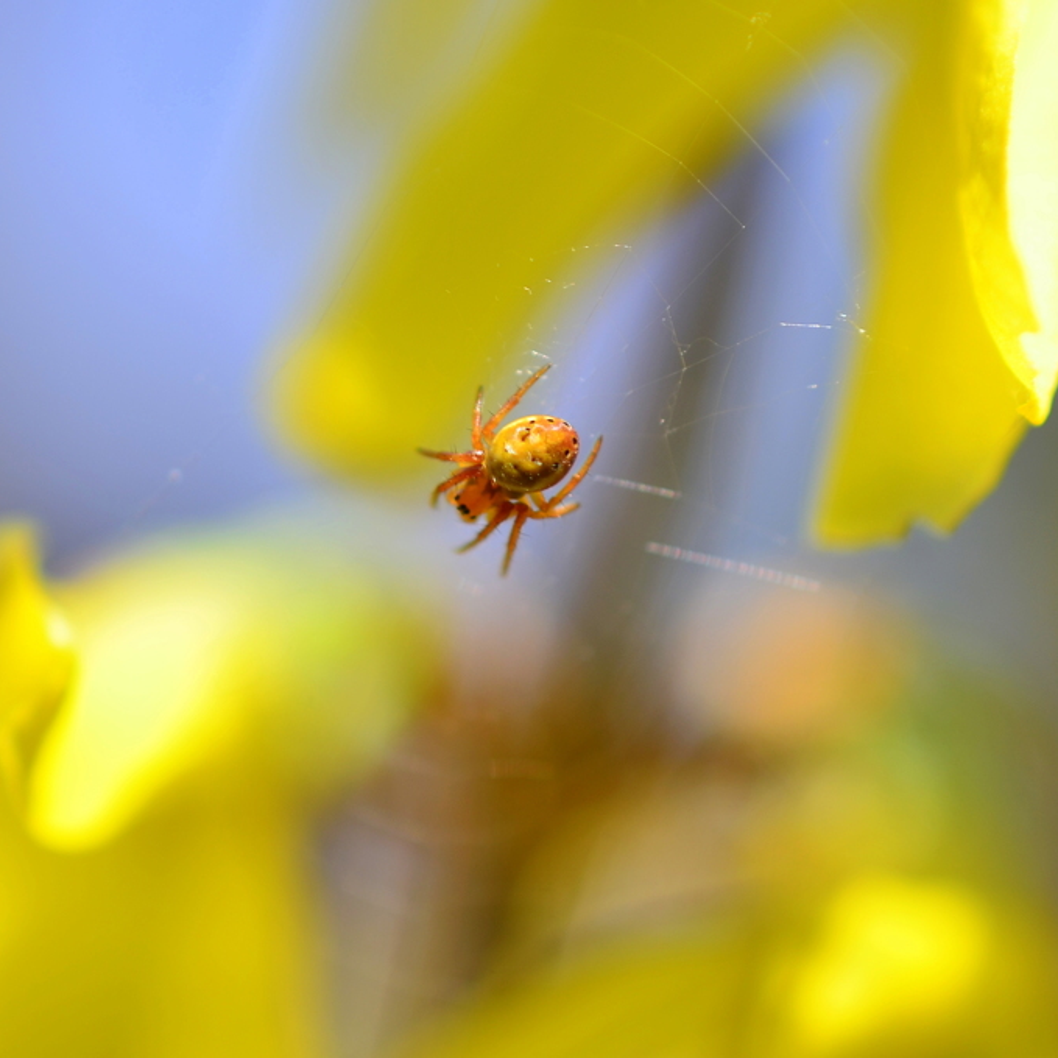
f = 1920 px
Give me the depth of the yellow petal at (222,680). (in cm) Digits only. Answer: 6.1
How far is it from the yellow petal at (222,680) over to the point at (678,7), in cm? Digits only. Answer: 2.6
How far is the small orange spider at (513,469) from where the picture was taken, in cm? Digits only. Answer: 5.4
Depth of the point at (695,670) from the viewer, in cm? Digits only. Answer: 6.4
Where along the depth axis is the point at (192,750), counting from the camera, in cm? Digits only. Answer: 5.9
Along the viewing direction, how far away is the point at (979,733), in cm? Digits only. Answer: 6.2
